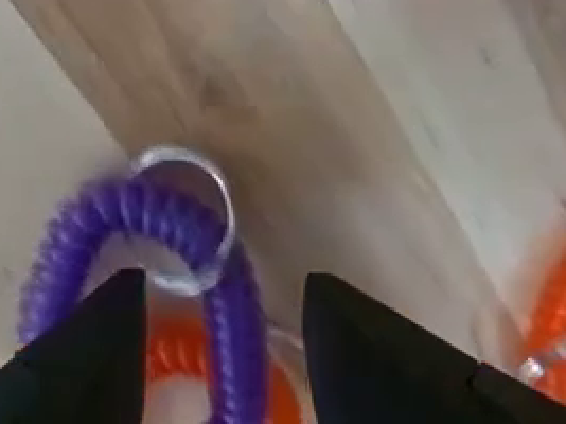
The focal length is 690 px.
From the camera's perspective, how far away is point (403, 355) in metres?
0.080

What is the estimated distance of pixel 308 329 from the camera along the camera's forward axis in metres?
0.107

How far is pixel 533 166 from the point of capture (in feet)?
0.444

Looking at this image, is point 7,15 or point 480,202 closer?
point 7,15

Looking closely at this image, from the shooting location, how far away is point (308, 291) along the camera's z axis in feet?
0.351

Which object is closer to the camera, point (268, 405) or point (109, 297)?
point (109, 297)

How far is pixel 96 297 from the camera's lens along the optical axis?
8.9cm

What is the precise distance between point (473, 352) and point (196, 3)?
3.48 inches

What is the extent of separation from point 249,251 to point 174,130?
0.088ft

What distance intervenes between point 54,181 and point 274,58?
1.72 inches

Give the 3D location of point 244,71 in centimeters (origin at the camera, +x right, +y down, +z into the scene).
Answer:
(-0.7, -2.4, 11.7)

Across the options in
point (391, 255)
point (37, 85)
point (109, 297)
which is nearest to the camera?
point (109, 297)

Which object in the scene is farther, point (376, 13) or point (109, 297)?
point (376, 13)

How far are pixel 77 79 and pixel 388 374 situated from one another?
69 mm

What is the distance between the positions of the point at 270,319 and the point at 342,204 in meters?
0.026

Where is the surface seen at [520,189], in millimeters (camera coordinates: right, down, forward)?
(43, -4, 136)

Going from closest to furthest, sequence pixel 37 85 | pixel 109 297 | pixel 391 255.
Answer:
pixel 109 297
pixel 37 85
pixel 391 255

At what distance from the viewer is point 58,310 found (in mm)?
115

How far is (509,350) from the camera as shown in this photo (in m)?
0.148

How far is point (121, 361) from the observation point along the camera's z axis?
7.6 centimetres

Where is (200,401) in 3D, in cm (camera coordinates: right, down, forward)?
(-1.6, 3.6, 13.0)

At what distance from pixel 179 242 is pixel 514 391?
0.057 m

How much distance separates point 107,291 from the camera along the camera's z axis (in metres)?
0.092
